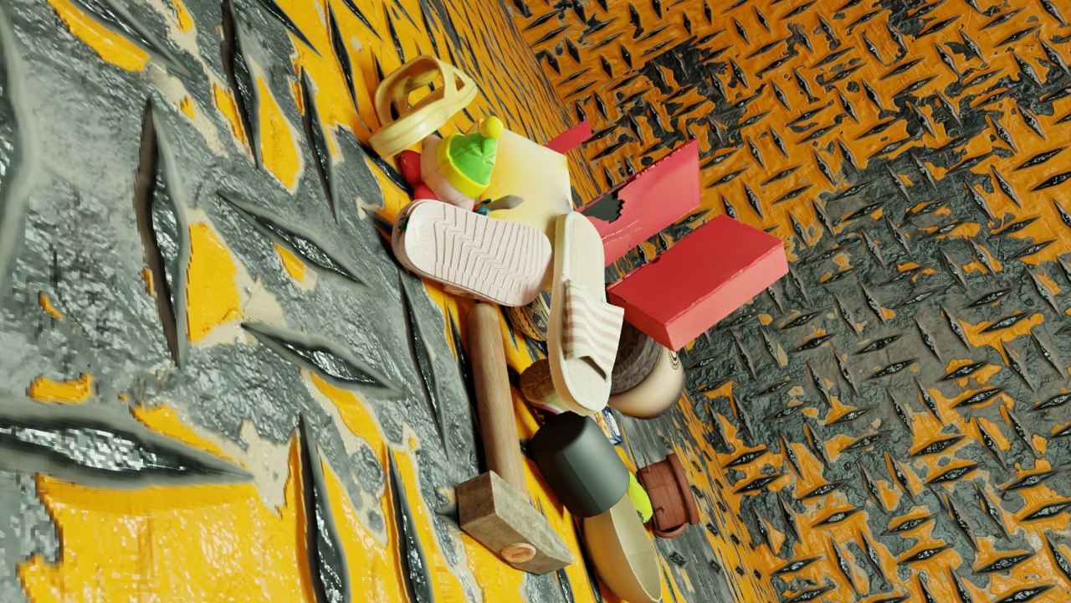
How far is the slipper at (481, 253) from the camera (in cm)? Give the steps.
Edge pixels: (392, 230), (547, 274)
Actual span across the line of sight ≈ 17.5 cm
Span in pixels = sqrt((547 - 392)^2 + (274 - 230)^2) = 161 px
Focal length ≈ 770 px
Depth = focal length * actual span / span in pixels = 770 * 17.5 / 161 = 83.7 cm
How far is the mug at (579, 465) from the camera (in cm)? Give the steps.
Edge pixels: (548, 418), (609, 508)
Actual span across the line of sight ≈ 12.6 cm
Span in pixels = sqrt((609 - 548)^2 + (508 - 418)^2) = 109 px
Depth = focal length * actual span / span in pixels = 770 * 12.6 / 109 = 89.0 cm
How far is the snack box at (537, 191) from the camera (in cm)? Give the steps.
Edge pixels: (491, 174), (573, 209)
Actual span across the line of sight ≈ 11.4 cm
Span in pixels = sqrt((573 - 491)^2 + (209 - 174)^2) = 89 px
Depth = focal length * actual span / span in pixels = 770 * 11.4 / 89 = 98.6 cm
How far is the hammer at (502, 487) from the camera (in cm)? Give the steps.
Edge pixels: (468, 312), (548, 573)
Actual span across the line of sight ≈ 27.4 cm
Span in pixels = sqrt((548 - 468)^2 + (573 - 312)^2) = 273 px
Depth = focal length * actual span / span in pixels = 770 * 27.4 / 273 = 77.3 cm
